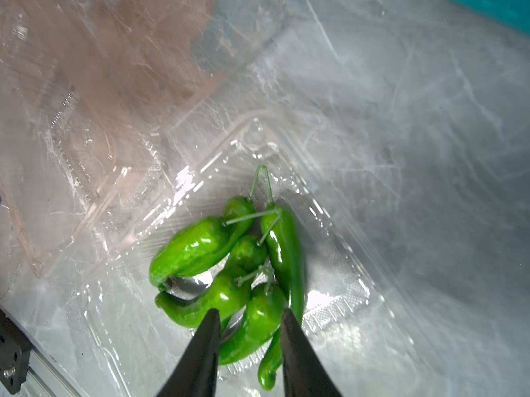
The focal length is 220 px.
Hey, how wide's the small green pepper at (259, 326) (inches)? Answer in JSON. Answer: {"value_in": 0.7}
